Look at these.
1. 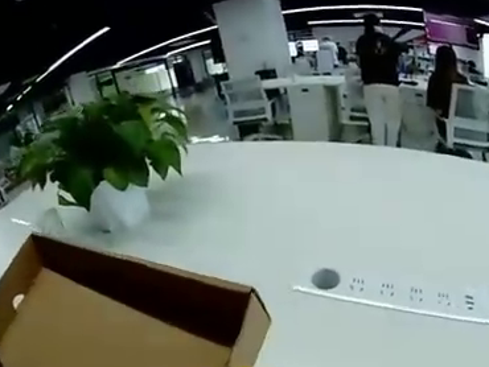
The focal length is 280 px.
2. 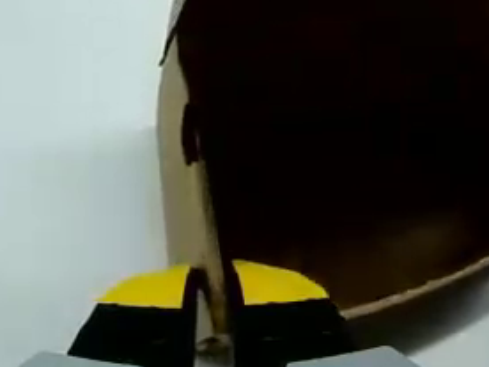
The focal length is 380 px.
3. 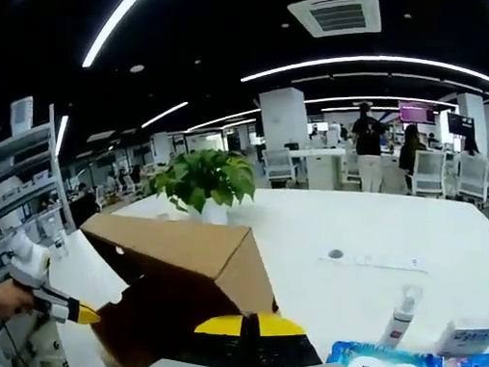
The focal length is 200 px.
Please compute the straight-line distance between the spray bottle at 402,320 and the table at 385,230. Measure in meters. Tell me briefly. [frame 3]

About 0.44 m.

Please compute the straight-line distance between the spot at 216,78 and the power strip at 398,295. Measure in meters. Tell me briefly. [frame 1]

Approximately 5.74 m.

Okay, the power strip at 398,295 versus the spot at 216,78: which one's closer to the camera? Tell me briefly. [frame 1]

The power strip at 398,295, I think.

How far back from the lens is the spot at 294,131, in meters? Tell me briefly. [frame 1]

3.09 m or so.

